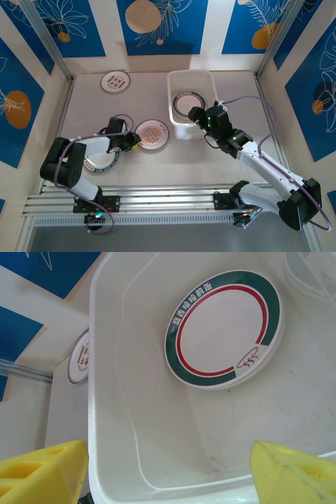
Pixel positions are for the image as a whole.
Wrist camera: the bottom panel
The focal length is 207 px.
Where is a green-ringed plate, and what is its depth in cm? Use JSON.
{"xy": [222, 331], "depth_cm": 30.4}
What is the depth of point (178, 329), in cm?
34.7
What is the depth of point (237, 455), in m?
0.27
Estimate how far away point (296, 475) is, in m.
0.06
